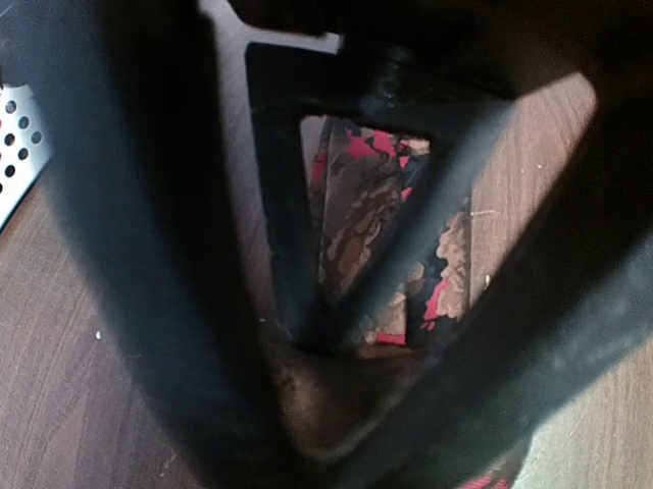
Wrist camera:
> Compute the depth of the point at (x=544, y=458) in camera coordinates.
9.2 centimeters
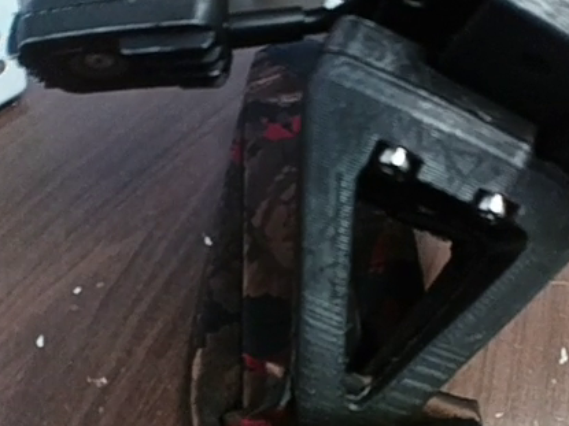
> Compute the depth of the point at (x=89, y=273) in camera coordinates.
14.7 centimeters
